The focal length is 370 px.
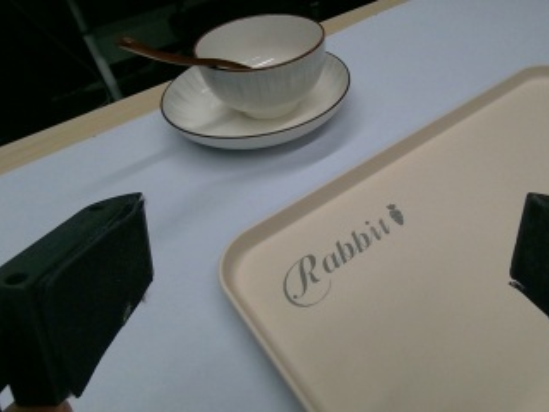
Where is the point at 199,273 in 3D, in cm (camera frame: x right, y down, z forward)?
(-4.8, 4.4, 24.8)

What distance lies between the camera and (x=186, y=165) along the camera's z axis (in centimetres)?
33.3

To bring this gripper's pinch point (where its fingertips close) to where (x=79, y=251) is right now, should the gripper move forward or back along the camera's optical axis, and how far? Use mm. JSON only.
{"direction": "back", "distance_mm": 41}

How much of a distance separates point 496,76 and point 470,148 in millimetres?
135

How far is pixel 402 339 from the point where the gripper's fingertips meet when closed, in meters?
0.118

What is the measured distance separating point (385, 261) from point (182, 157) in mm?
205

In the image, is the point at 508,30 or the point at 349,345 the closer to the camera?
the point at 349,345

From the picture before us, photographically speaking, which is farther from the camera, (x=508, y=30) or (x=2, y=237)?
(x=508, y=30)

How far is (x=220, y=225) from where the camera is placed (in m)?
0.276

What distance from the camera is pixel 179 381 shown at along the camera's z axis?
20.0 cm

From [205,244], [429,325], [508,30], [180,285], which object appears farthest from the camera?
[508,30]

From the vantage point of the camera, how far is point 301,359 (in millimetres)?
195

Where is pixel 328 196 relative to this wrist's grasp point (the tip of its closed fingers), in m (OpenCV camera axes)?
(0.020, -0.009, 0.159)

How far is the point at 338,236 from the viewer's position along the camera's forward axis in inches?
9.75

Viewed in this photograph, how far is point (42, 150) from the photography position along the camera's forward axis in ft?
1.404

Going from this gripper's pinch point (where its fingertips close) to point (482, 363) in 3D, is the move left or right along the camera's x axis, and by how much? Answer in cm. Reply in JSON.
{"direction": "right", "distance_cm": 8.5}

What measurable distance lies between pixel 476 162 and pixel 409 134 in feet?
0.183

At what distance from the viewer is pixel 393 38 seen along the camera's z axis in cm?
45.4

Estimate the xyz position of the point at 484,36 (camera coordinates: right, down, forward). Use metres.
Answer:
(0.255, -0.205, 0.429)

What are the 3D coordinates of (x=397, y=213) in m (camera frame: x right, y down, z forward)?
(0.086, 0.005, 0.253)

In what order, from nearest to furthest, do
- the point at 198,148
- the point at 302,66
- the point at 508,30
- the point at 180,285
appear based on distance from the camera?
the point at 180,285 < the point at 302,66 < the point at 198,148 < the point at 508,30

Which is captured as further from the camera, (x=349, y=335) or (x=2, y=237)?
(x=2, y=237)

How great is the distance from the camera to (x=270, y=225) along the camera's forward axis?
25.4cm

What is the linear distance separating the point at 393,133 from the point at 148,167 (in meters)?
0.219

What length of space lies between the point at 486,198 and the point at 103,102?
181.6 centimetres

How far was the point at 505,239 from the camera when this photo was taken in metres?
0.225

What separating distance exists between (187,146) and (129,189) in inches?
2.60
